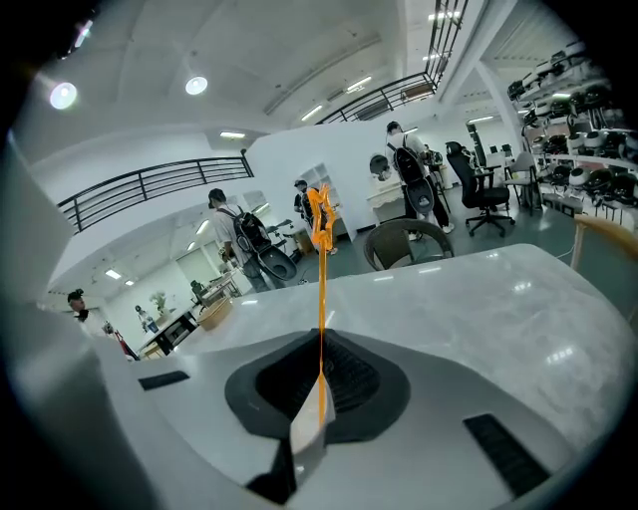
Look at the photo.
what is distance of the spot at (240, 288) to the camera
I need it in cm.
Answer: 325.1 cm.
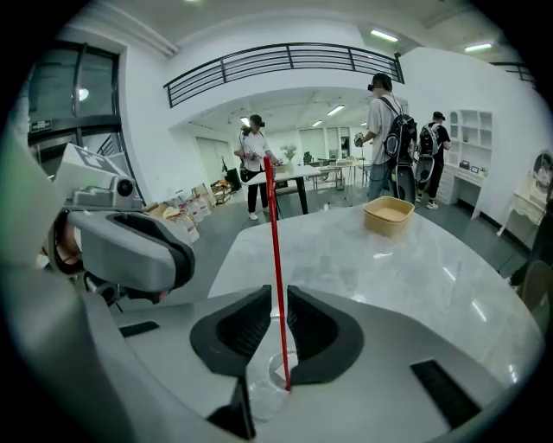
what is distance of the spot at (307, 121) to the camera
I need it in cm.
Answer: 399.2 cm.
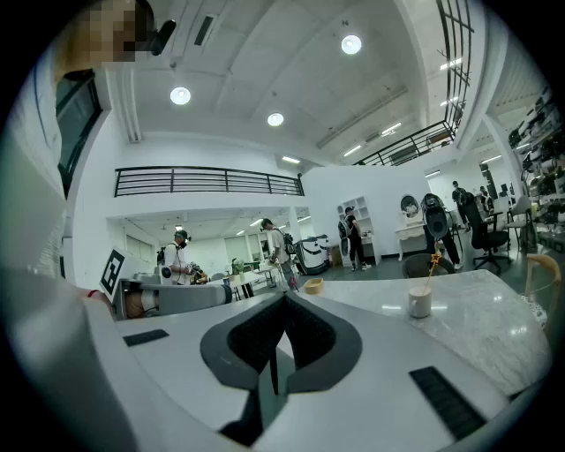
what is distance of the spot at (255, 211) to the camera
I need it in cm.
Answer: 420.9 cm.
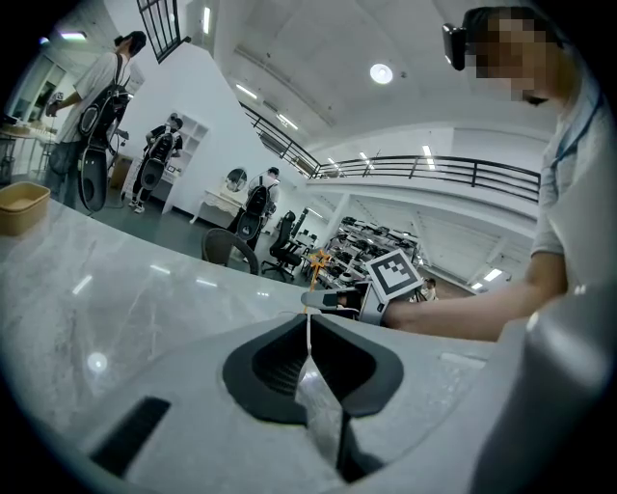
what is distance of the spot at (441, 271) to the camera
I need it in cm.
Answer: 429.6 cm.
